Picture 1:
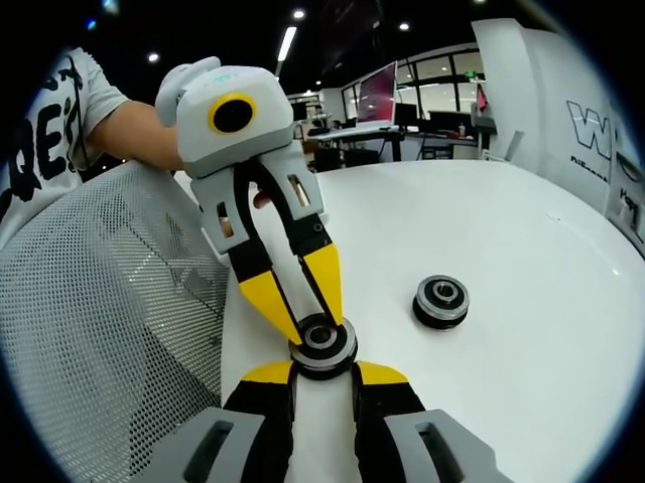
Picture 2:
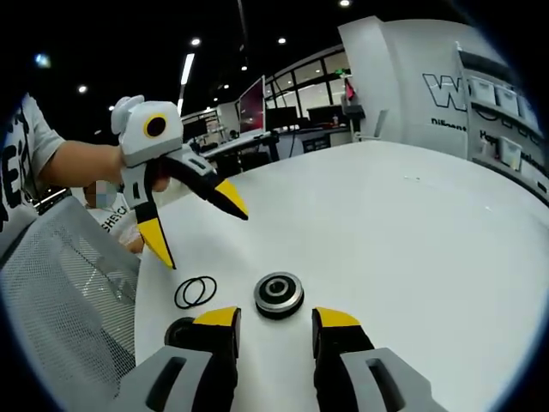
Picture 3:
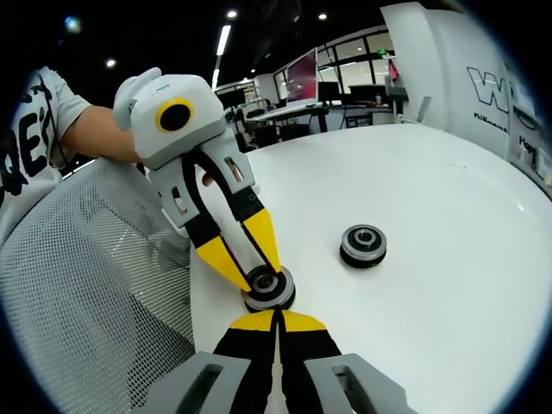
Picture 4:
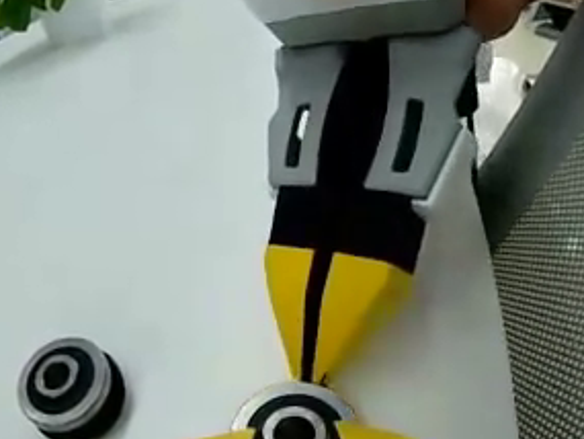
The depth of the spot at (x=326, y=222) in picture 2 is 10in.
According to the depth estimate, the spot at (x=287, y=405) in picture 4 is 5in from the camera.
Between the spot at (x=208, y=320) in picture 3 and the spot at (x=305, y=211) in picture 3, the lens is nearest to the spot at (x=208, y=320) in picture 3.
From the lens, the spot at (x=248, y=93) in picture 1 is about 3in away.
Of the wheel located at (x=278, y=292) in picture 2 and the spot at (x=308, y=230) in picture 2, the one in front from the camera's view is the wheel located at (x=278, y=292) in picture 2.
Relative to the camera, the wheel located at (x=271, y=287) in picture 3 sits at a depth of 5in.
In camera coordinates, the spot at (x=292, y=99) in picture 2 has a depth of 139in.
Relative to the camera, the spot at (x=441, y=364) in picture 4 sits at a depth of 6in.
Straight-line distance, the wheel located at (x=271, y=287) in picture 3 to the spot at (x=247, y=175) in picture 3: 3in.
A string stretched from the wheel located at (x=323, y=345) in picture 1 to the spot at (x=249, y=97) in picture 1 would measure 6in.
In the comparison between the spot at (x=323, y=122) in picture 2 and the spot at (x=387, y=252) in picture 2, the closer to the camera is the spot at (x=387, y=252) in picture 2.
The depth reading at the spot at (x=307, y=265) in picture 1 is 5in.
